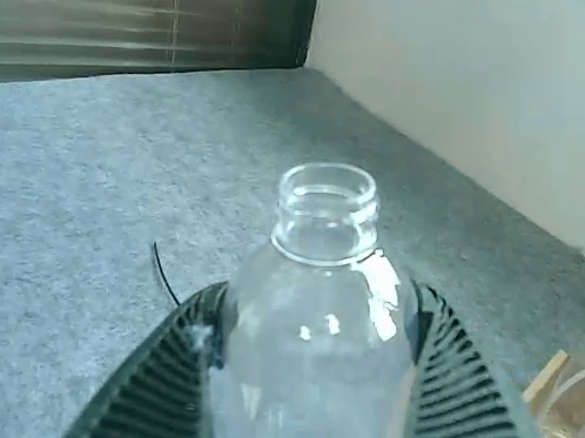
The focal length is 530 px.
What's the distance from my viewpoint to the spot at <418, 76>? The spot at <418, 76> sits about 58.8 centimeters away.
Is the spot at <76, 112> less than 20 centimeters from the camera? No
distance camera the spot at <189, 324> Its depth is about 11.0 centimeters.
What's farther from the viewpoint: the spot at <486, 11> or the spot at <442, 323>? That would be the spot at <486, 11>.
